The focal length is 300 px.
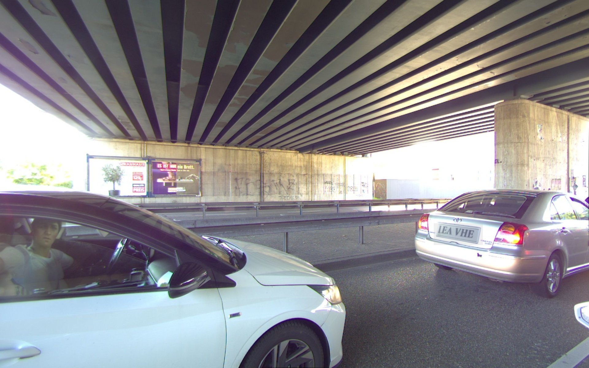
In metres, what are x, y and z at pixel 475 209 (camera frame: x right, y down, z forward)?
(2.58, 0.33, 4.36)

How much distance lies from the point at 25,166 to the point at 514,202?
55941 mm

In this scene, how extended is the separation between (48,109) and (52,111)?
396 mm

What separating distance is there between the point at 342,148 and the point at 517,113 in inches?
844

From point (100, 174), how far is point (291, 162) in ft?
51.3

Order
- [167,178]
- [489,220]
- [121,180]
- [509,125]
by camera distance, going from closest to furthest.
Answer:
1. [489,220]
2. [509,125]
3. [121,180]
4. [167,178]

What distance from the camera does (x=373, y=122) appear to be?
71.1ft

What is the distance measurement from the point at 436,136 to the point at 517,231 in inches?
864

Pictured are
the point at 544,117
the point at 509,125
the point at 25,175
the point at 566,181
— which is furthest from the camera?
the point at 25,175

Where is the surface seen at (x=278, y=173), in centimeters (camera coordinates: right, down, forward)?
(-170, -115, 2847)

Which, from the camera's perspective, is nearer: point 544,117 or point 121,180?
point 544,117

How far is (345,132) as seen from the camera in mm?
25123

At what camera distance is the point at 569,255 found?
4.59 meters

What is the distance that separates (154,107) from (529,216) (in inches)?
595

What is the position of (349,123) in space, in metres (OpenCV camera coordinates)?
(3.27, -3.77, 18.82)

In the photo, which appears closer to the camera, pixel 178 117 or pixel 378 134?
pixel 178 117

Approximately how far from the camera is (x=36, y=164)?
43.4 metres

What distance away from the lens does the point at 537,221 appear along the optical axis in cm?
419

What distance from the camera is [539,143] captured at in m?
12.8

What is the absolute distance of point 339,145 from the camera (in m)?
29.9

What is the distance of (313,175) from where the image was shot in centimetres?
3049

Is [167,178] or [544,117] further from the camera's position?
[167,178]

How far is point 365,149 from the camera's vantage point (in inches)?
1279
